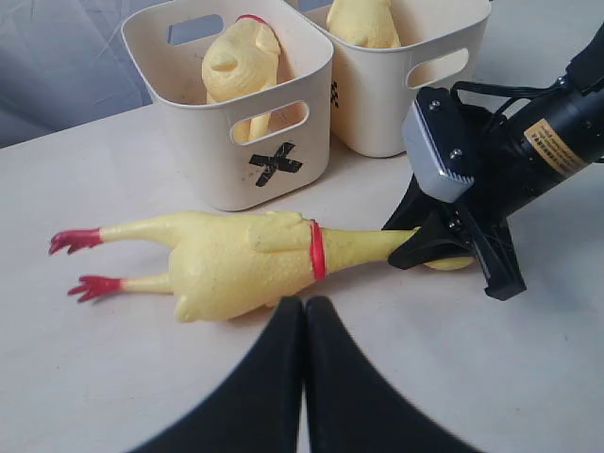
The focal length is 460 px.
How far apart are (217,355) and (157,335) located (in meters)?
0.059

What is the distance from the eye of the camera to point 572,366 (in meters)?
0.361

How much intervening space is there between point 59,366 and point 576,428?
1.317ft

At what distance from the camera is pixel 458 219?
329 mm

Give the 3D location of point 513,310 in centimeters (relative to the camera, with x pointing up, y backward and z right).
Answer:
(-8.9, -39.8, 18.1)

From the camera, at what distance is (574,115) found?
27.1cm

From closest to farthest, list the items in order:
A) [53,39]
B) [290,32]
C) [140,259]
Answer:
[140,259], [290,32], [53,39]

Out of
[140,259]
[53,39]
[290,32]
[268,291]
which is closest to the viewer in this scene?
[268,291]

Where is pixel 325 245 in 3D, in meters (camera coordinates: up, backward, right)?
(-0.032, -0.363, 0.019)

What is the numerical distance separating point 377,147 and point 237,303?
0.867ft

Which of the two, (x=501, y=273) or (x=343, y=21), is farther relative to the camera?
(x=343, y=21)

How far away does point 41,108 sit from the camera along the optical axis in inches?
32.92

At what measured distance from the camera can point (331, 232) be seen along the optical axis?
1.228 feet

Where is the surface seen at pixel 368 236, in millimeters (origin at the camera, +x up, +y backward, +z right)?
(-26, -378, 55)

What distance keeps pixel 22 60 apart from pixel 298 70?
0.481 meters

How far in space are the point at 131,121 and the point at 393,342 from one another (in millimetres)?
463

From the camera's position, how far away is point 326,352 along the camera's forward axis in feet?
0.287

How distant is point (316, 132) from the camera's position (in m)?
0.473

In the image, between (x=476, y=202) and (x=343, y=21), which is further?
(x=343, y=21)

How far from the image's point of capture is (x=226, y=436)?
6.1 centimetres

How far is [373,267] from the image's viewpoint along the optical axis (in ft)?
1.442

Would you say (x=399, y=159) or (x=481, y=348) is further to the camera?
(x=399, y=159)

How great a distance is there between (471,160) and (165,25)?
433 millimetres
